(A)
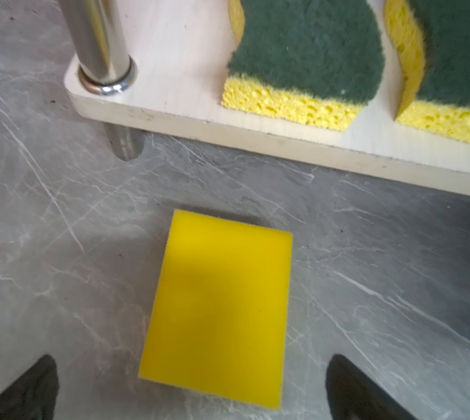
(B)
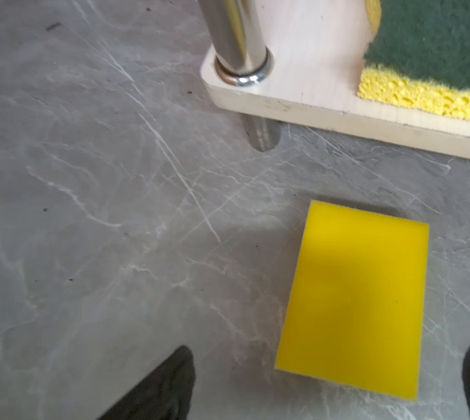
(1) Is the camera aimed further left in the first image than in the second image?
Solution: no
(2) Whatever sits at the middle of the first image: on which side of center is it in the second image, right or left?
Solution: right
